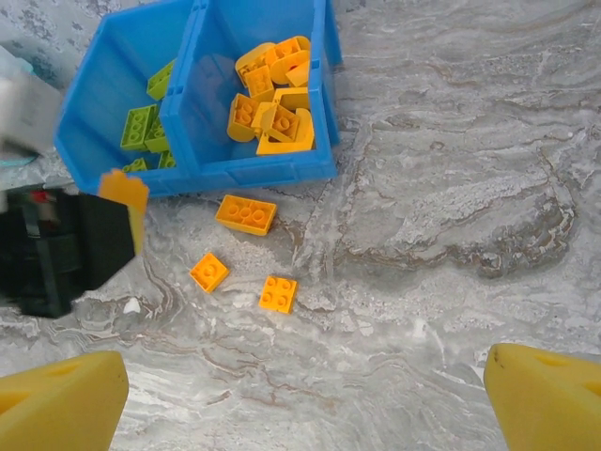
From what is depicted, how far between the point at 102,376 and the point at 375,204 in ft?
1.07

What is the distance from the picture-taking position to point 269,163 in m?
0.37

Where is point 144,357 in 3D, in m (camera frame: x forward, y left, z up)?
(0.373, 0.162, -0.135)

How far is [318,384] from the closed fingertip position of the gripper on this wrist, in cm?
24.7

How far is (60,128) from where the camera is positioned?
1.311 feet

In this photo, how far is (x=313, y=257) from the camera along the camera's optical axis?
0.37 meters

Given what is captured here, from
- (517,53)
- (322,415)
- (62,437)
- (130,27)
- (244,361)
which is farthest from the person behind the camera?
(130,27)

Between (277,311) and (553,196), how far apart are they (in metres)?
0.28

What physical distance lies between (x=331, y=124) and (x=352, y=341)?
217 millimetres

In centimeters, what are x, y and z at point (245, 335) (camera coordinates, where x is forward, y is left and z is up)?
(35.5, 5.4, -10.6)

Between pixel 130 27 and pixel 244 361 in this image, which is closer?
pixel 244 361

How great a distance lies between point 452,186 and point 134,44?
1.503ft

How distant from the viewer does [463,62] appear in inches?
17.04

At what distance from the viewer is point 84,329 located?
408 millimetres

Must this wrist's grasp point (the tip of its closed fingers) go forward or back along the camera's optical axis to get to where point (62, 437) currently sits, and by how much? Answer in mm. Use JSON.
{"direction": "back", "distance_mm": 23}

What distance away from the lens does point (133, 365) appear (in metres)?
0.37

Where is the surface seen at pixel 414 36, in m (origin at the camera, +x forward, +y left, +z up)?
(0.473, -0.146, 0.246)

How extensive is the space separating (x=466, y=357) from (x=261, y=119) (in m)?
0.31

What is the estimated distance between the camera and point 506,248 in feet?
1.07

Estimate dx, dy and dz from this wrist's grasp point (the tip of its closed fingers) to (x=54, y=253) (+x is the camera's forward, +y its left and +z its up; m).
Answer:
(0.088, 0.124, 0.022)

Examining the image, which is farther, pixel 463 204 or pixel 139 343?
pixel 139 343

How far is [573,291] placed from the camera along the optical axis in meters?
0.30

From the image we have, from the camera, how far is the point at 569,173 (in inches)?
13.41

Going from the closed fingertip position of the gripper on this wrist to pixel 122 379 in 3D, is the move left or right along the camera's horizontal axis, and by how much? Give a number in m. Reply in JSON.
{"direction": "left", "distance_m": 0.047}

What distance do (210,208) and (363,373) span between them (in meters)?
0.25

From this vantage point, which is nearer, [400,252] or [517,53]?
[400,252]

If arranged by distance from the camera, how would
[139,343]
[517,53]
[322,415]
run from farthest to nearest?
[517,53], [139,343], [322,415]
